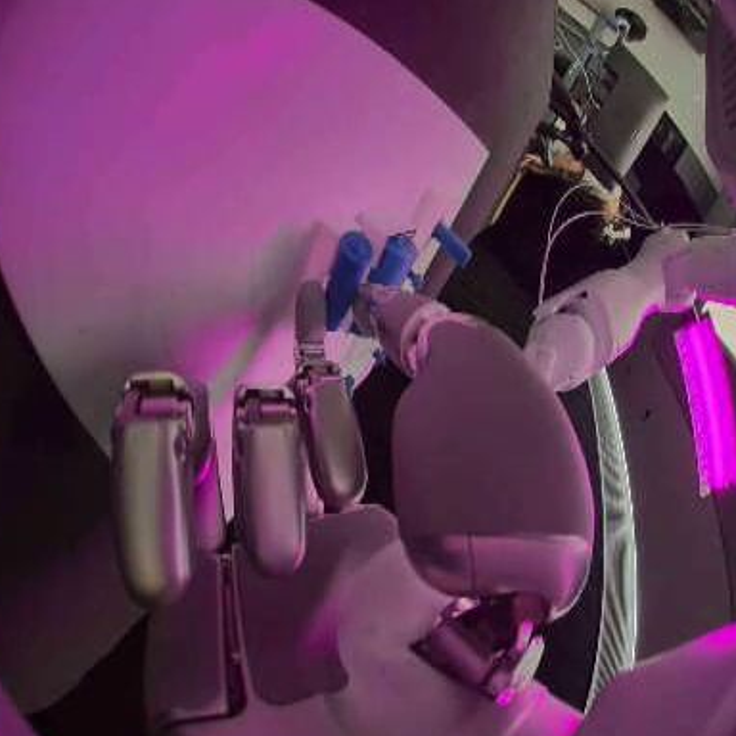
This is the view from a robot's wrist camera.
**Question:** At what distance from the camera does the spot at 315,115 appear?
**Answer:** Maybe 6.9 cm.

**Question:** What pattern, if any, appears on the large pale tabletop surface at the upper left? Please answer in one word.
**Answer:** Plain

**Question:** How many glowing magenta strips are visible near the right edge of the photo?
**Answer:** There is one glowing magenta strip.

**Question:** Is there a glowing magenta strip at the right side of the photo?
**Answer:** Yes, there is.

